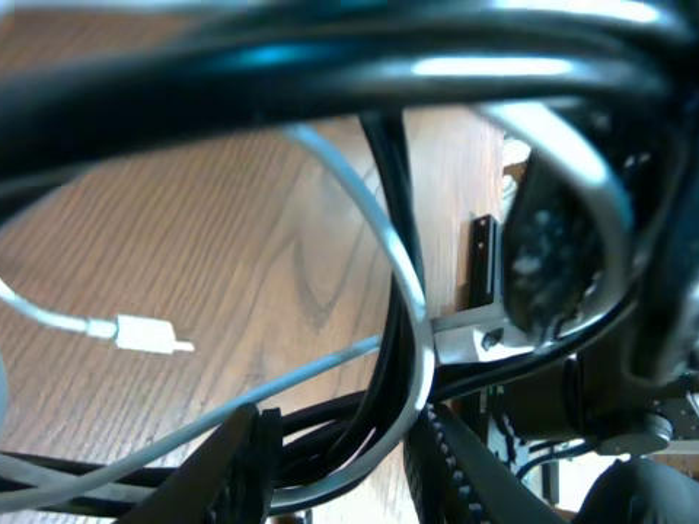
Measured from the camera, the closer of pixel (433, 288) and pixel (77, 329) is pixel (77, 329).
The camera sees pixel (230, 424) at a depth of 8 centimetres.
Pixel (331, 322) lies at roughly 32 centimetres from the camera.
Pixel (184, 486) sits 6 centimetres from the camera.
